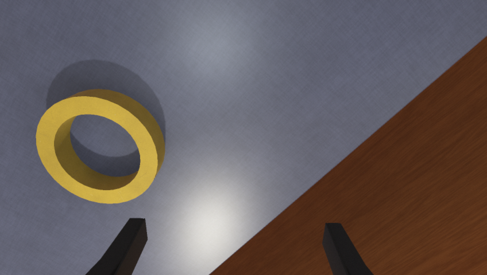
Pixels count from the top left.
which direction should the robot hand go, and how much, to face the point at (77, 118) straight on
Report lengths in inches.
6.0 in to the left, then 0.5 in up
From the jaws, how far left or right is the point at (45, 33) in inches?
6.3 in to the left
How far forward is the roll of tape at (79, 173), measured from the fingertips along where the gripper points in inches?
5.0 in
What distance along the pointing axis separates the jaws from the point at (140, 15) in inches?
5.3 in
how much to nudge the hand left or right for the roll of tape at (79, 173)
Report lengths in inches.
6.1 in to the left
